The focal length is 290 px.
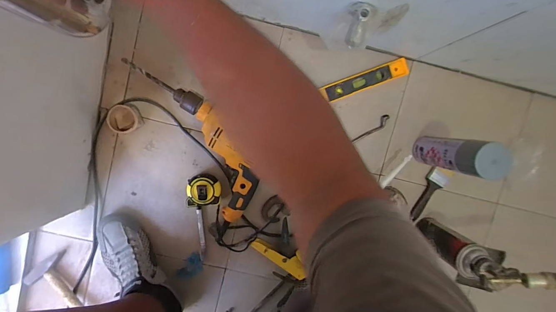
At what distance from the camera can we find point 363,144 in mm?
688

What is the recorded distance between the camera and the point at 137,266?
23.48 inches

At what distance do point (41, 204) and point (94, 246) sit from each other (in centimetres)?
17.3

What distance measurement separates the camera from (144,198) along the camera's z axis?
651 millimetres

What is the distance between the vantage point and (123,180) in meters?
0.647

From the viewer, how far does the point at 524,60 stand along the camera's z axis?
0.529 m

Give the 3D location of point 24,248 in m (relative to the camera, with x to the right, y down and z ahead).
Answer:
(-0.544, 0.200, 0.629)

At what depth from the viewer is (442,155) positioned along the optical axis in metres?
0.563

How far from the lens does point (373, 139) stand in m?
0.685

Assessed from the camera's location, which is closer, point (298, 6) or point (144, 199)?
point (298, 6)

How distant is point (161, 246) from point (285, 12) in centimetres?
56.5

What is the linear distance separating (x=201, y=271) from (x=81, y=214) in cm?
29.2

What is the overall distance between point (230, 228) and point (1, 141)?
42.9 cm

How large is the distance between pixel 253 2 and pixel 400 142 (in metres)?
0.438

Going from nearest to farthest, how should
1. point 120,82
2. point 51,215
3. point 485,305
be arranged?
1. point 51,215
2. point 120,82
3. point 485,305

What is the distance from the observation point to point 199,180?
24.44 inches

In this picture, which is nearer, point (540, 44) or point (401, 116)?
point (540, 44)

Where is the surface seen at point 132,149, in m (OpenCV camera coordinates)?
(-0.318, -0.013, 0.640)

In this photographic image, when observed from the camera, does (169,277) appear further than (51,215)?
Yes

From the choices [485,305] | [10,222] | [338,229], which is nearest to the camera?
[338,229]

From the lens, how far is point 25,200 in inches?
19.16

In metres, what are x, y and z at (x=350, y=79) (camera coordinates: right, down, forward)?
(0.160, -0.169, 0.644)

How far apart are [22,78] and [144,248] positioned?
38.0cm
